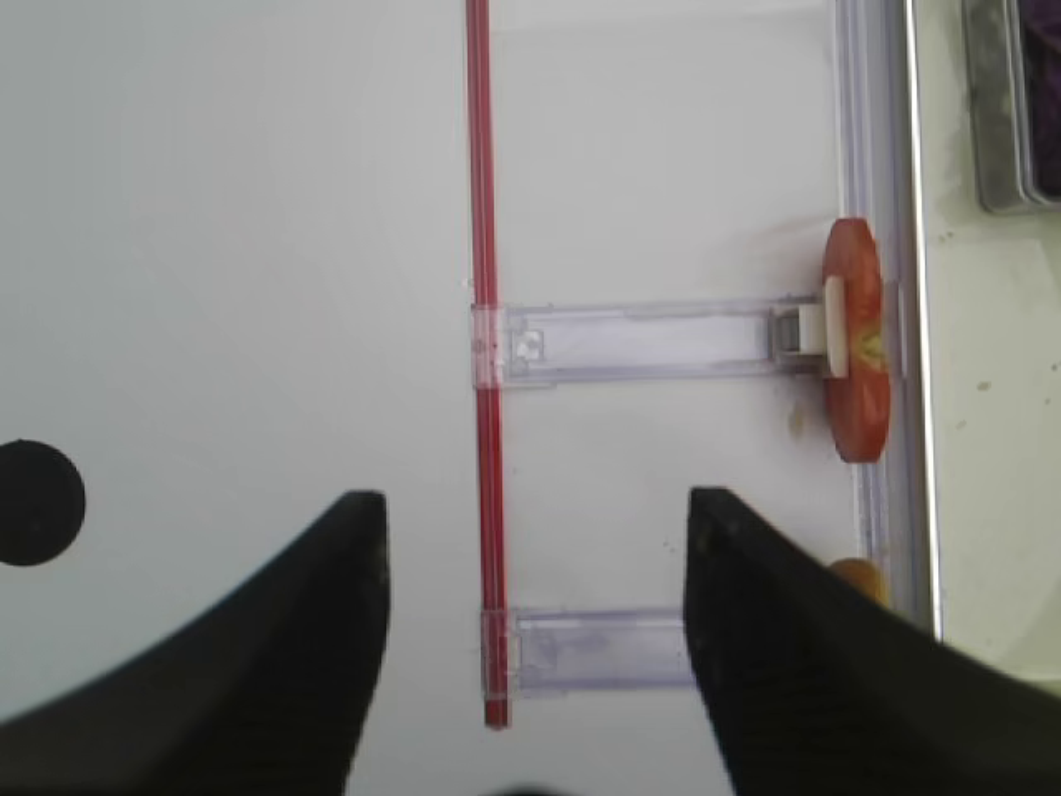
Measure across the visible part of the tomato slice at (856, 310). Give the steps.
Real span ≈ 9.1 cm
Endpoints: (854, 219), (860, 461)
Apparent span = sqrt((860 - 854)^2 + (461 - 219)^2) = 242 px
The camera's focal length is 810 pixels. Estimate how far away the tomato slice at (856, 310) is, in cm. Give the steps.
Depth = focal length * real span / apparent span = 810 * 9.1 / 242 = 30.5 cm
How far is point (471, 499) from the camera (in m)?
0.372
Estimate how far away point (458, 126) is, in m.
0.375
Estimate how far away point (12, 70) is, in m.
0.393
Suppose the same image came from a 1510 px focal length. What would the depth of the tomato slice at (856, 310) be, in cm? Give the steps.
Depth = focal length * real span / apparent span = 1510 * 9.1 / 242 = 56.8 cm
